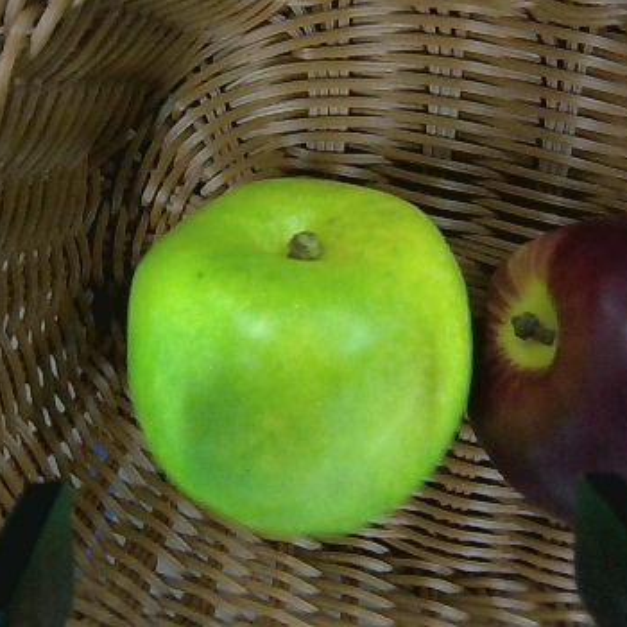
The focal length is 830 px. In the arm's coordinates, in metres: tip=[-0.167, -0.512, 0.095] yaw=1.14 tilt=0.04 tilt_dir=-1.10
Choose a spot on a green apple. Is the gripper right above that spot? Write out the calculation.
Green apple: at (255, 430)
Where the gripper would land: (303, 346)
Offset right in the image ≈ -0.013 m
Offset up in the image ≈ 0.004 m
Image right, in the arm's axes = (cos(yaw), sin(yaw)) = (cos(1.14), sin(1.14)) = (0.418, 0.909)
Image up, in the arm's axes = (-sin(yaw), cos(yaw)) = (-0.909, 0.418)
Move = offset right × image right + offset up × image up = -0.013 × (0.418, 0.909) + 0.004 × (-0.909, 0.418) = (-0.009, -0.010) m
Goal = tip + move = (-0.167, -0.512) + (-0.009, -0.010) = (-0.176, -0.522) m
Distance to move = √((-0.009)² + (-0.010)²) = 0.013 m
Lined up (within 0.02 m)? 0.013 < 0.02, so yes
